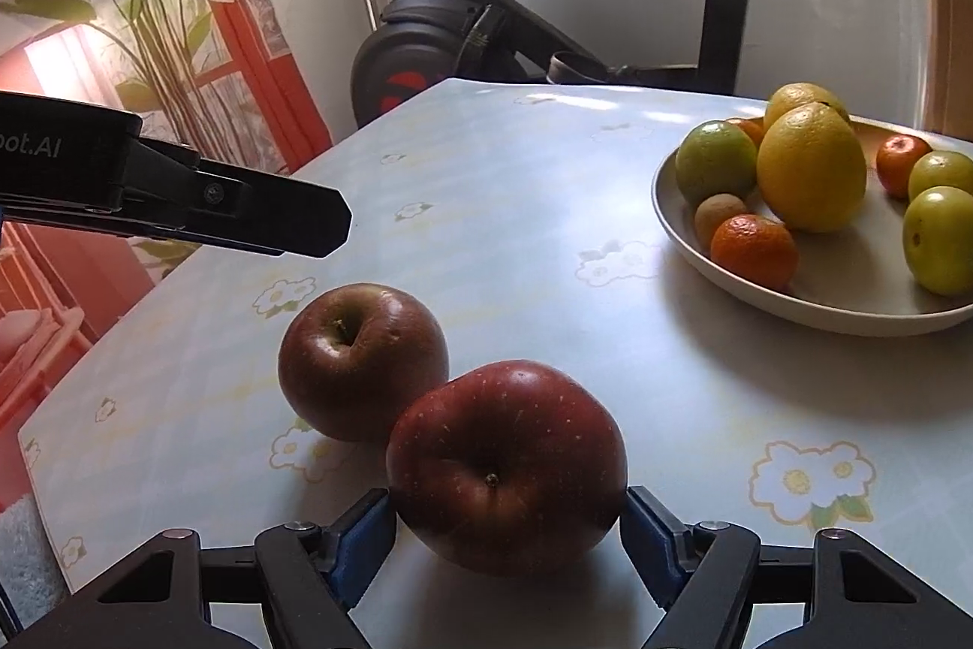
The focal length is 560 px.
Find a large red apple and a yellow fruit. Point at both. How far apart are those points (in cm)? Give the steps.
Large red apple: at (506, 464), depth ≈ 12.1 cm
Yellow fruit: at (811, 155), depth ≈ 21.2 cm
Difference in the image plane ≈ 17.8 cm
Depth difference = 21.2 - 12.1 = 9.1 cm
Total distance = √(difference in the image plane² + depth difference²) = √(17.8² + 9.1²) = 20.0 cm
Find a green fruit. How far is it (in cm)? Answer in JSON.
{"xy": [948, 227], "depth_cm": 17.4}
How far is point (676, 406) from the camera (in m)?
0.205
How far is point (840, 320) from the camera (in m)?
0.183
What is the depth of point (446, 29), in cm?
86.6
